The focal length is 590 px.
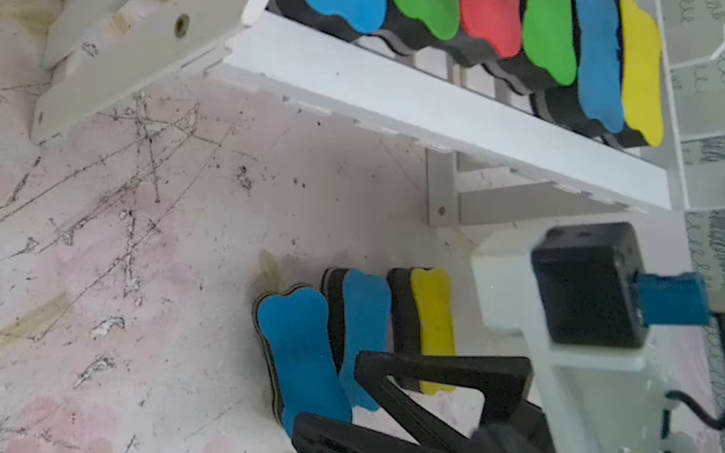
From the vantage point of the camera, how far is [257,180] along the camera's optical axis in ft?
1.13

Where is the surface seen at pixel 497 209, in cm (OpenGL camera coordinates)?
(8.0, 1.4, -43.0)

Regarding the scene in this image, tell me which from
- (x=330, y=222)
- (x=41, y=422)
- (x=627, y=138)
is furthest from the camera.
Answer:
(x=330, y=222)

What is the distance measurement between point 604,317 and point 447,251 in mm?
249

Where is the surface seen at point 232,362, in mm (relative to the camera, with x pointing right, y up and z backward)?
(-71, -68, -324)

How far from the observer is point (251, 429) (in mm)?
331

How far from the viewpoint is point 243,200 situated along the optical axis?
13.26 inches

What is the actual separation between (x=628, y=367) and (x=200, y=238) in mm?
188

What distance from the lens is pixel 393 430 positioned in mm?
395

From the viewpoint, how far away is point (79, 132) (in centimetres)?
26.5

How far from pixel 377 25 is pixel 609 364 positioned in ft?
0.40

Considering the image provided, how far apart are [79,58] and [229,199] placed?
11.4 centimetres

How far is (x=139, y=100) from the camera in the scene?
0.29 m

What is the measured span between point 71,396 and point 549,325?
19.5cm

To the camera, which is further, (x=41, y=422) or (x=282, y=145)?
(x=282, y=145)

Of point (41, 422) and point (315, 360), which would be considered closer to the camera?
point (41, 422)

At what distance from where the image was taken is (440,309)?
418 millimetres

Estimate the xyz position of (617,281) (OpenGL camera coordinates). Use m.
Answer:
(0.071, -0.013, -0.213)

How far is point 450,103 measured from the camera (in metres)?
0.23

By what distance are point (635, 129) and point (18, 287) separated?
291 mm

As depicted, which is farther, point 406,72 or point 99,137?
point 99,137

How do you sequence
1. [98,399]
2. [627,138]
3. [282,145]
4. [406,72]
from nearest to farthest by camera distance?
[406,72] < [98,399] < [627,138] < [282,145]

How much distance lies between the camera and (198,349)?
310 millimetres
